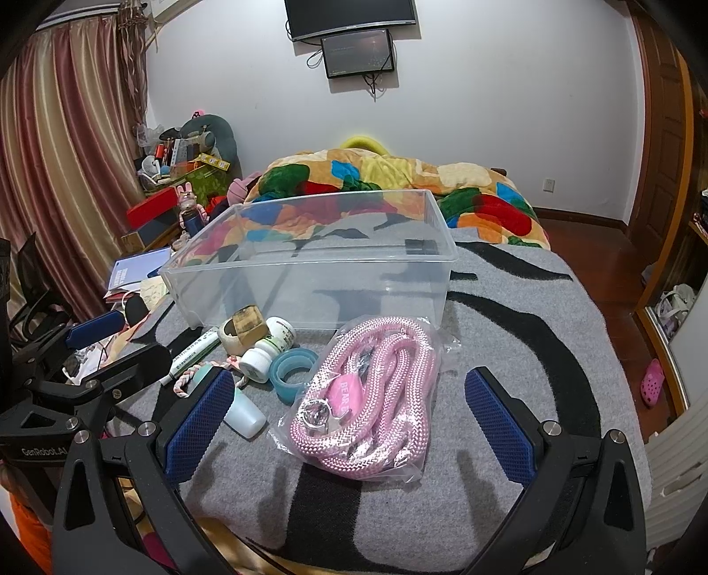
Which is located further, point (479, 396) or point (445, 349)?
point (445, 349)

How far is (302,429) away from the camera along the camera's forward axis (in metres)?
0.142

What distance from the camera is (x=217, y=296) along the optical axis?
0.745 ft

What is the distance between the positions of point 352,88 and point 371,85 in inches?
4.81

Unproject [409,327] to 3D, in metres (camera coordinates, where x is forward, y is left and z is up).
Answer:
(0.193, -0.044, -0.024)

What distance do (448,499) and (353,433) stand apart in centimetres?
6.8

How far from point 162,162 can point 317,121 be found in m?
1.161

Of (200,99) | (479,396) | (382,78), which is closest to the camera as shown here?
(479,396)

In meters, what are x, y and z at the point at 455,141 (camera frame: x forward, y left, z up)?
(1.428, -0.672, 0.953)

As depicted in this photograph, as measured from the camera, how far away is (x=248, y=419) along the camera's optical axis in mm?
157

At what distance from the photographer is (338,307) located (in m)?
0.217

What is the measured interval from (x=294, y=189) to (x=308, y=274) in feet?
2.081

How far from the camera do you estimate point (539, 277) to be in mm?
249

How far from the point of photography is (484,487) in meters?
0.111

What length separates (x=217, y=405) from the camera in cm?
8.7

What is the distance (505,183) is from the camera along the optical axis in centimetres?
72.8

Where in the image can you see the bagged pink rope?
(367, 394)

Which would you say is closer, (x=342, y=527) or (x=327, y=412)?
(x=342, y=527)
